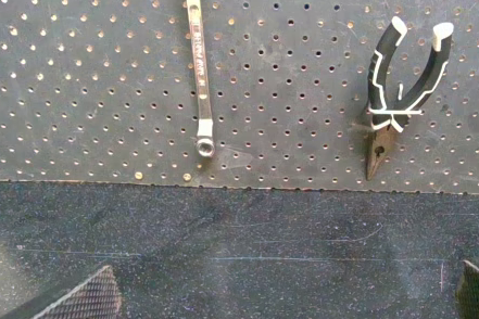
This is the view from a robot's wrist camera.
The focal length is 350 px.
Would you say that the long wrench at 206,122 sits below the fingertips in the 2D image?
Nope.
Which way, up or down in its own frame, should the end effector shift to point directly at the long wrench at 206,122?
You'd move down.
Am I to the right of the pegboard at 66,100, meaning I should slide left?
Yep
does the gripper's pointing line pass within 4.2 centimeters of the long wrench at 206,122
Nope
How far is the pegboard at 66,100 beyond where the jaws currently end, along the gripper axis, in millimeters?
Approximately 242 millimeters.
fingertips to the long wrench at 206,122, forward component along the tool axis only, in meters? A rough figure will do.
It's 0.24 meters.
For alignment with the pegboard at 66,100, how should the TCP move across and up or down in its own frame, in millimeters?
The gripper should go 220 millimeters to the left and 29 millimeters down.
